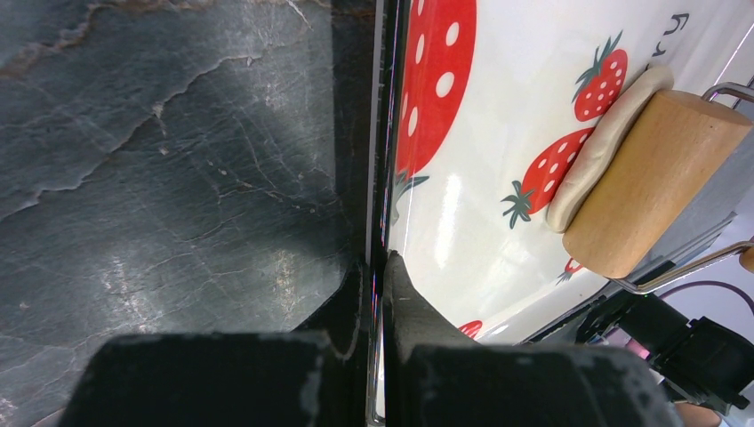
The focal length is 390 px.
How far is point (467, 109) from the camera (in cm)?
13.1
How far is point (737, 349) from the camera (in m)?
0.412
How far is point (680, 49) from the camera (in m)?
0.187
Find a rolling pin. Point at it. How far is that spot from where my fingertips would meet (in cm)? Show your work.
Where the fingertips would meet: at (378, 262), depth: about 14.9 cm
Rolling pin: at (686, 132), depth: about 16.8 cm
Forward = object depth - fingertip depth = 16.8 - 14.9 = 1.9 cm
Right of the fingertips: about 13.6 cm
Down from the fingertips: about -5.5 cm
Straight-line distance = sqrt(forward^2 + right^2 + down^2) = sqrt(1.9^2 + 13.6^2 + (-5.5)^2) = 14.8 cm
